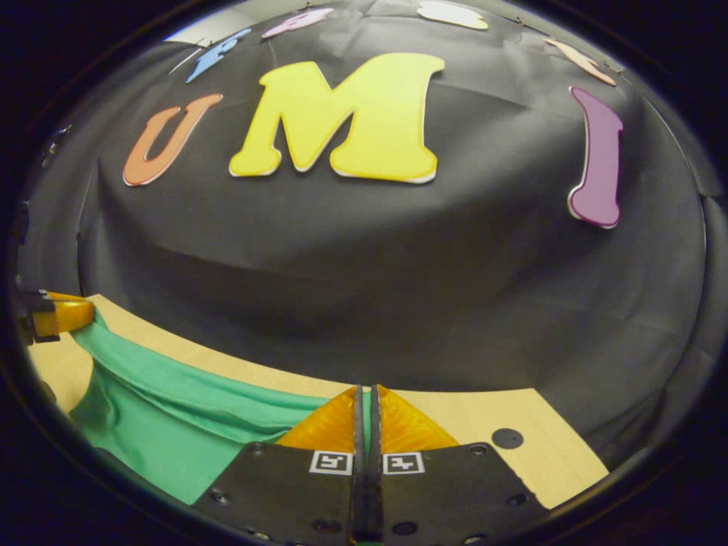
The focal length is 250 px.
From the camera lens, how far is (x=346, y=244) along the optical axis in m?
0.329

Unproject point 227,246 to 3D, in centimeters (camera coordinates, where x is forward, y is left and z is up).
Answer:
(35.4, 22.5, 5.2)

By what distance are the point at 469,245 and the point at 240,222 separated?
34.8 centimetres

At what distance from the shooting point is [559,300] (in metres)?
0.291

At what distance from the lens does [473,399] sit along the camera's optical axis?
13.12 inches

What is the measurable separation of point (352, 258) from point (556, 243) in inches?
12.14

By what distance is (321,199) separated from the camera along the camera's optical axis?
1.070 ft

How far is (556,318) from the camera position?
29.7 cm

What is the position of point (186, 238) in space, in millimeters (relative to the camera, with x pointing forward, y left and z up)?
(357, 330, 75)

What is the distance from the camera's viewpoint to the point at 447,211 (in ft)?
0.968

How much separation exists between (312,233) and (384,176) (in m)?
0.134

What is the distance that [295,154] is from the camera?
0.323 m

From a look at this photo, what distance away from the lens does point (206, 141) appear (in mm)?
338

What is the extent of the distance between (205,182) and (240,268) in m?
0.203

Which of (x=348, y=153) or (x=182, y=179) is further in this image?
(x=182, y=179)

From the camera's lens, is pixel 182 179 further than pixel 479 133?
Yes

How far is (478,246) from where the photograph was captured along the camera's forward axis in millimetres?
303

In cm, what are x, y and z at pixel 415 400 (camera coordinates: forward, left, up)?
(33.2, -8.2, -23.0)

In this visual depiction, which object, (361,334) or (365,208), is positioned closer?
(365,208)

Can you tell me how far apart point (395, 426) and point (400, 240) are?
0.266 metres

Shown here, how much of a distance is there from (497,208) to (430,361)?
11.08 inches
